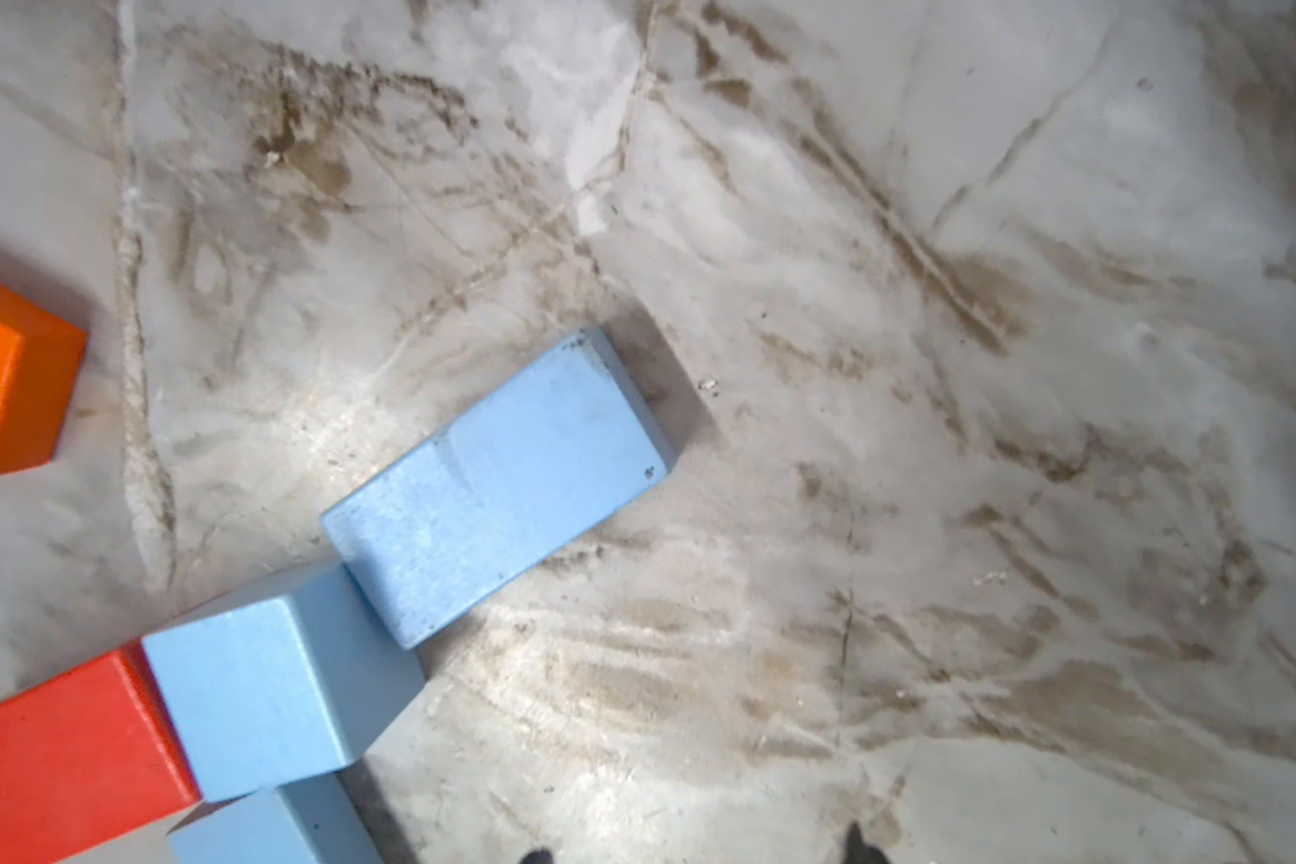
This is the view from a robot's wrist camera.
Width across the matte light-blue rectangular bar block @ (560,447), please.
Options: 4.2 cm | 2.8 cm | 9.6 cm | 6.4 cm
2.8 cm
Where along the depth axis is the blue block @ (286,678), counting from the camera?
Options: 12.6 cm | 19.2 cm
12.6 cm
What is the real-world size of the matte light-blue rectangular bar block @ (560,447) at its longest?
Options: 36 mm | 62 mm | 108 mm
62 mm
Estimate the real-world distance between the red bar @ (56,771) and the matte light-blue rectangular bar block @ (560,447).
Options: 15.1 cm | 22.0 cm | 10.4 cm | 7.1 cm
10.4 cm
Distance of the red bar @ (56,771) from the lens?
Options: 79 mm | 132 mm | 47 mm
132 mm
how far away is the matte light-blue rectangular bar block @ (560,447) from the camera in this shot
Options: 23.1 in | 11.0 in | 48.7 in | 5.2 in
5.2 in
